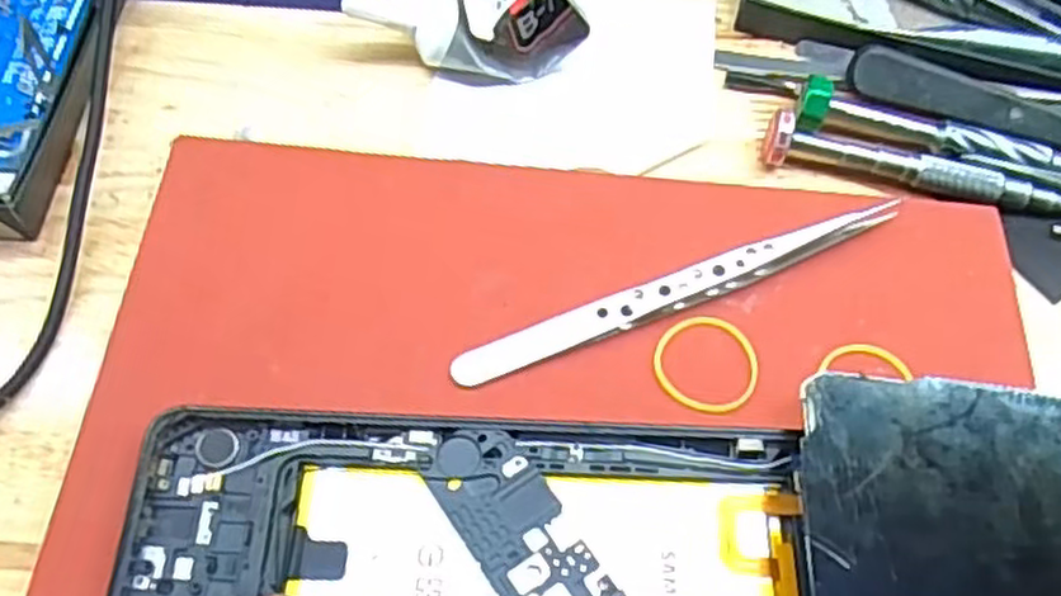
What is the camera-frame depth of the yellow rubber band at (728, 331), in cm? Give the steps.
Edge pixels: (652, 364), (759, 364)
Real size parallel to the image plane ≈ 2.8 cm
Apparent size = 759 - 652 = 107 px
Focal length ≈ 910 px
Depth = focal length * real size / apparent size = 910 * 2.8 / 107 = 23.8 cm
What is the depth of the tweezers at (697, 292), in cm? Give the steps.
Edge pixels: (450, 377), (899, 207)
Real size parallel to the image plane ≈ 13.2 cm
Apparent size = sqrt((899 - 450)^2 + (377 - 207)^2) = 480 px
Depth = focal length * real size / apparent size = 910 * 13.2 / 480 = 25.0 cm
